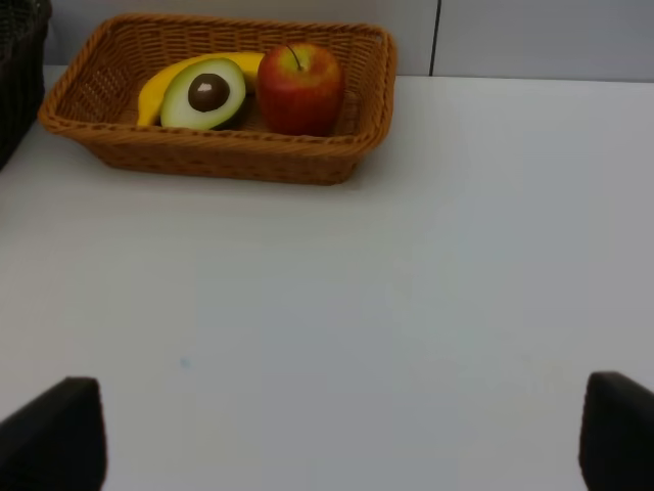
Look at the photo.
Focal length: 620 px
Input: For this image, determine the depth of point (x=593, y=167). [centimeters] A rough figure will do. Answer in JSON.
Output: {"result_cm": 60}
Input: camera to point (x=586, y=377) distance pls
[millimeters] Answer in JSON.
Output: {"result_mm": 446}
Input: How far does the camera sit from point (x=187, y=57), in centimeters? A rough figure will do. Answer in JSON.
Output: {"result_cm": 67}
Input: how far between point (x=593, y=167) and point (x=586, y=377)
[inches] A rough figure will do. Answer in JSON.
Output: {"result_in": 10}
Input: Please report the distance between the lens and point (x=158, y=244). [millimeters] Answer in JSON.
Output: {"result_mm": 519}
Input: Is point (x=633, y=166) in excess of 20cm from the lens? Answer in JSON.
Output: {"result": true}
